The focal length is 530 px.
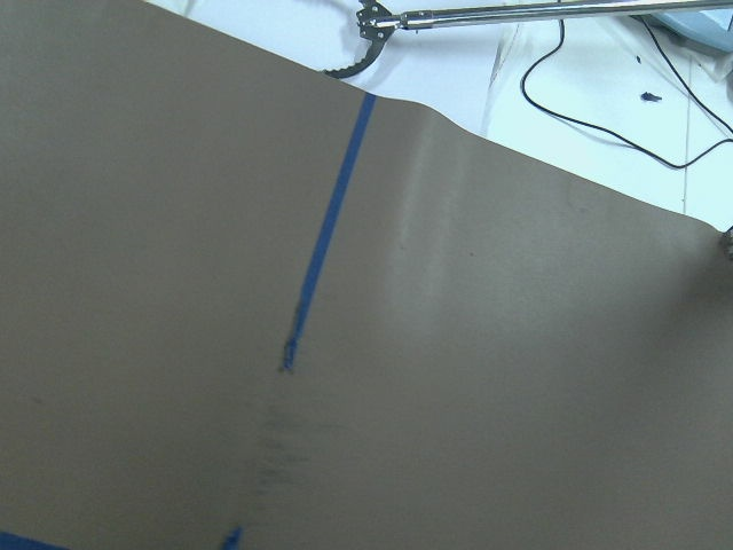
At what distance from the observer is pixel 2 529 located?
33.7 cm

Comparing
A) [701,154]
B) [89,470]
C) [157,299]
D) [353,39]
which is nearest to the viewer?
[89,470]

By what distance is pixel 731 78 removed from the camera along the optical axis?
0.738m

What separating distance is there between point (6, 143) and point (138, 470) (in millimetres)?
275

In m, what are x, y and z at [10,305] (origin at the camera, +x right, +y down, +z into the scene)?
(-0.255, 0.019, 0.381)

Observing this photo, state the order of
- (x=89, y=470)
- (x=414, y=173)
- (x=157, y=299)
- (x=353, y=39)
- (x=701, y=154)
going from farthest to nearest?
(x=701, y=154)
(x=353, y=39)
(x=414, y=173)
(x=157, y=299)
(x=89, y=470)

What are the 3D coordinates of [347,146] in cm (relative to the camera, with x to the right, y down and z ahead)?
(-1.7, -11.7, 47.2)

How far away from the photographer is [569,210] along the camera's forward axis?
493 mm

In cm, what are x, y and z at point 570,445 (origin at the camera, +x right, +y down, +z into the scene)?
(16.1, 13.2, 42.0)

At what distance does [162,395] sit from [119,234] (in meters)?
0.130

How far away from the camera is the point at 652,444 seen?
1.419 feet

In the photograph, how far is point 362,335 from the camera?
419 millimetres

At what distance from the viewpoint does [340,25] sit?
1.812 feet

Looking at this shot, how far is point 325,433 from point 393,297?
0.392ft

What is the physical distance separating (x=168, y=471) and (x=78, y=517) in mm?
61

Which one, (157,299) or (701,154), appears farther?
(701,154)

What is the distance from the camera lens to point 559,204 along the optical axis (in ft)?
1.618

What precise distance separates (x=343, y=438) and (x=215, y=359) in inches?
4.34

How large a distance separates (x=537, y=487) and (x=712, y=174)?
502 millimetres

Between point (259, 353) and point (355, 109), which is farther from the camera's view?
point (355, 109)

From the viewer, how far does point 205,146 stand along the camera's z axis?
1.469 feet

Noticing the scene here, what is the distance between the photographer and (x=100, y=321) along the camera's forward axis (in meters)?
0.388
